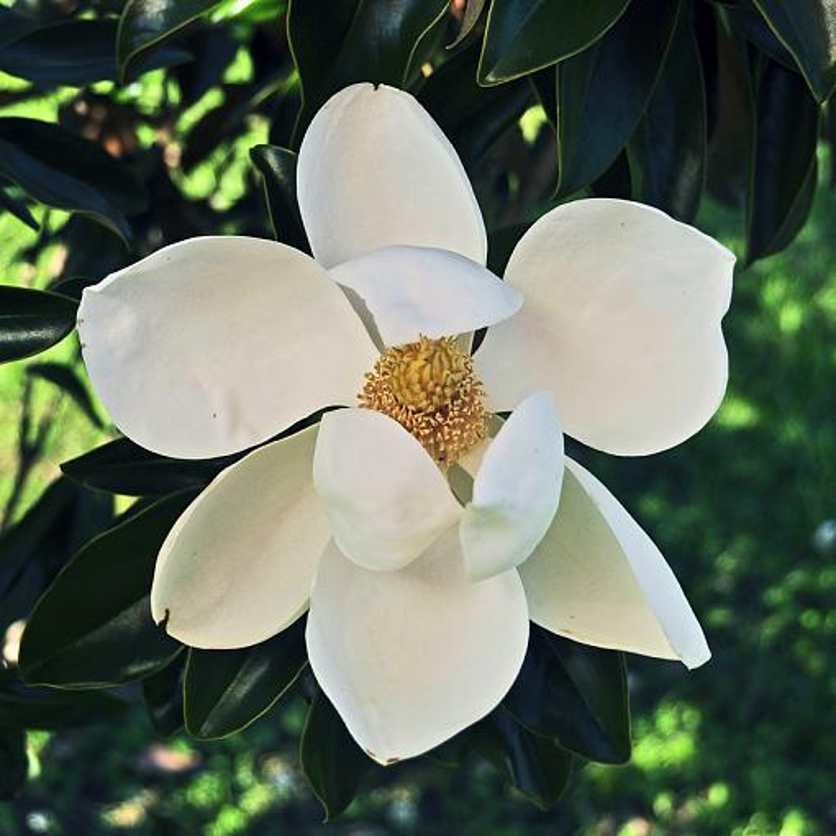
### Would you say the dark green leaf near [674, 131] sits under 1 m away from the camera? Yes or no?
yes

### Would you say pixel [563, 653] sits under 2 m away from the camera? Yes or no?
yes

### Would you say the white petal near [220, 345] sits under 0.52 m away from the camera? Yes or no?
no

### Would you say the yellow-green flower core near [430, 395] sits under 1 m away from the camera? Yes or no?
yes

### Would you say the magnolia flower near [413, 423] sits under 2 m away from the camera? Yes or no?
yes

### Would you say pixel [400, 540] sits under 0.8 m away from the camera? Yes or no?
yes

